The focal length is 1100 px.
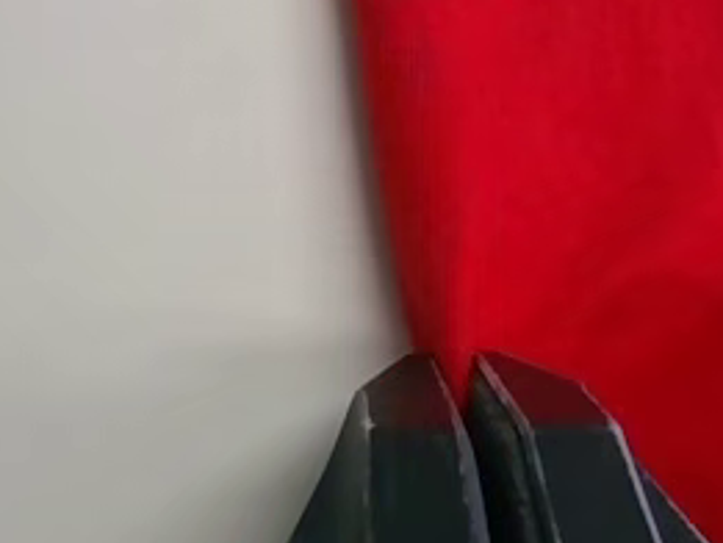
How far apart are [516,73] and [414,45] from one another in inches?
0.45

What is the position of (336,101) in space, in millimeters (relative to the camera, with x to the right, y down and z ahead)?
(-3, -17, 110)

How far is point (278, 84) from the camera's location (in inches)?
4.32

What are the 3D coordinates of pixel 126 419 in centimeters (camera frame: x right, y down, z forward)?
(-2.0, 1.3, 9.2)

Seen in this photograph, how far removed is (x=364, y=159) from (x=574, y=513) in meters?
0.049

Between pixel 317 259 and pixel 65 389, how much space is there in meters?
0.027

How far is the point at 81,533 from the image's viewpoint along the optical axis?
0.285 ft

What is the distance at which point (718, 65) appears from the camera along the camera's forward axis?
12.2 centimetres

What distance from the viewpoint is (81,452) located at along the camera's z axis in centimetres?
8.9

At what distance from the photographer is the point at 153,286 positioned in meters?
0.098

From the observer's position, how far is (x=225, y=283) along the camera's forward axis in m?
0.101

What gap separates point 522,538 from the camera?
6.6cm

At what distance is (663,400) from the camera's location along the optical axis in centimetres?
10.1

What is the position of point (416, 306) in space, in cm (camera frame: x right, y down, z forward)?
(0.5, 0.3, 9.8)

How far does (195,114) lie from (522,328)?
3.7cm

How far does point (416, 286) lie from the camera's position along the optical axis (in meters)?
0.098
